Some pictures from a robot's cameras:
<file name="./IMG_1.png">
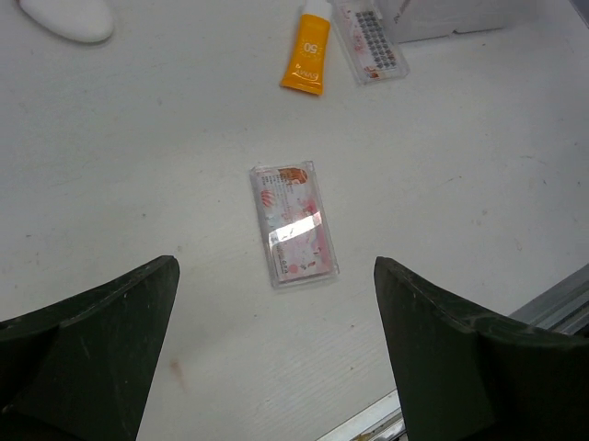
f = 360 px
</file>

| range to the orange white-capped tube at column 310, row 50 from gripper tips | 31.9 centimetres |
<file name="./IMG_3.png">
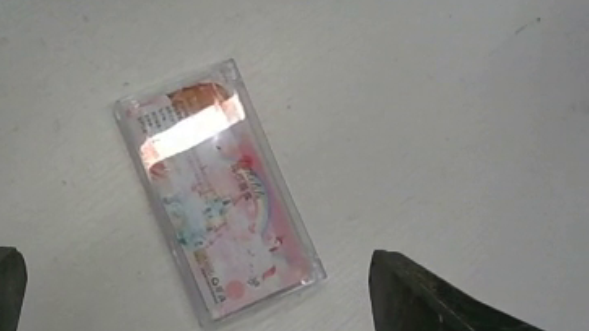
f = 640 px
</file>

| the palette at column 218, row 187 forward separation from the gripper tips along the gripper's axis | 11.1 centimetres |
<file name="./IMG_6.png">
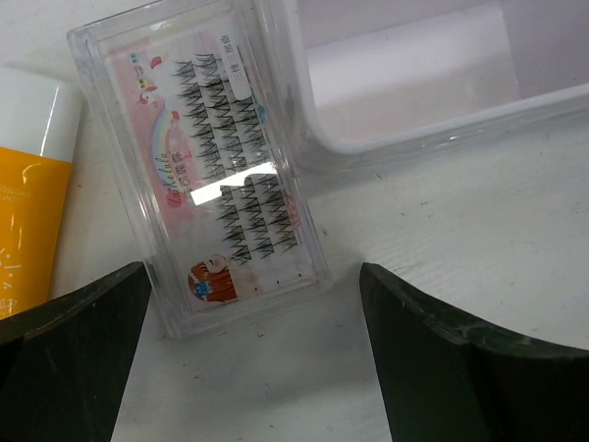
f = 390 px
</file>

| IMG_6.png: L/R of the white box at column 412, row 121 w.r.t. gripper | right |
